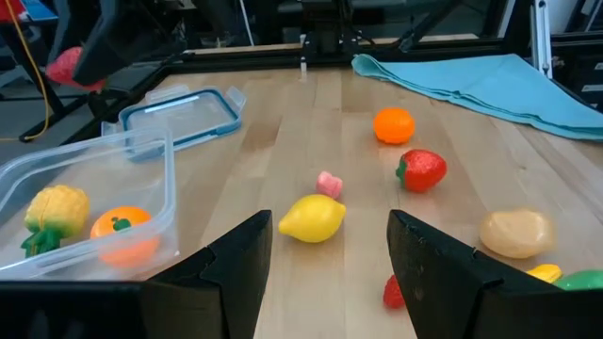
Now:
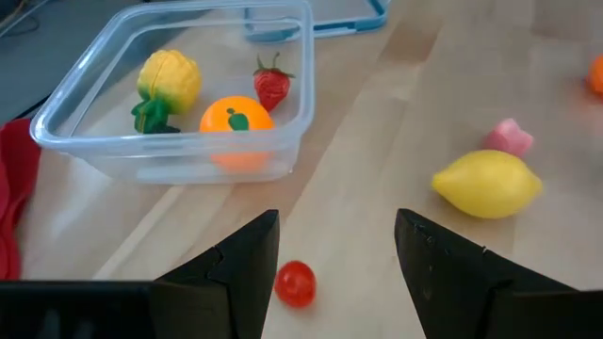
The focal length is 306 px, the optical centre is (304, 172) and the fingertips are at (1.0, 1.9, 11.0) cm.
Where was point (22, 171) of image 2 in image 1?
out of view
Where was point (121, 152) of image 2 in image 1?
[15, 277]
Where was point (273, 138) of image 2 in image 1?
[151, 227]
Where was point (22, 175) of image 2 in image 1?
out of view
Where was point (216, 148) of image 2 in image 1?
[104, 247]
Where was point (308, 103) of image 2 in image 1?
[170, 196]
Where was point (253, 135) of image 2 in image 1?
[134, 229]
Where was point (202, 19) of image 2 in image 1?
[84, 154]
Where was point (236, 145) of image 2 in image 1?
[120, 241]
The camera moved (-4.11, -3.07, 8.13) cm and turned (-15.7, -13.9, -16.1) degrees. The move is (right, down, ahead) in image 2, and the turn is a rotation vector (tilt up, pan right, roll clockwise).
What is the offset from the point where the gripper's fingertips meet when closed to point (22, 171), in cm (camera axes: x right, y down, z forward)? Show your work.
In image 1: out of view, so can't triangulate
Estimated depth ≈ 23.3 cm
Right of the camera ≈ -21.8 cm
Down from the camera ≈ -0.1 cm
From the fingertips = (right, down, depth) − fingertips = (-21.8, -0.1, 23.3) − (1.0, 1.9, 11.0) = (-22.8, -2.0, 12.3) cm
Would the fingertips close on that exact spot? no
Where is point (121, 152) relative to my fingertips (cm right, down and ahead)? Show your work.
In image 1: (15, 277)
Lens distortion: small
With the camera's turn undone = (15, 277) rotated by (15.7, 13.9, 16.1) degrees = (131, 122)
Disparity in y = 122 − 152 = -30 px
Pixels from centre = 122 − 172 = -50 px
Depth = (focal length × move down − pixels from centre × move ahead) / disparity = (306 × (-3.07) − (-50) × 8.13) / (-30) = (-939.42 − (-406.5)) / (-30) = -532.92 / (-30) = 17.8 cm
Right of the camera = (x − centre x) × depth / focal length = (121 − 304) × 17.8 / 306 = -10.6 cm
Down from the camera = (y − centre y) × depth / focal length = (152 − 172) × 17.8 / 306 = -1.2 cm
From the fingertips = (right, down, depth) − fingertips = (-10.6, -1.2, 17.8) − (1.0, 1.9, 11.0) = (-11.6, -3.1, 6.8) cm
Would the fingertips close on that exact spot? no
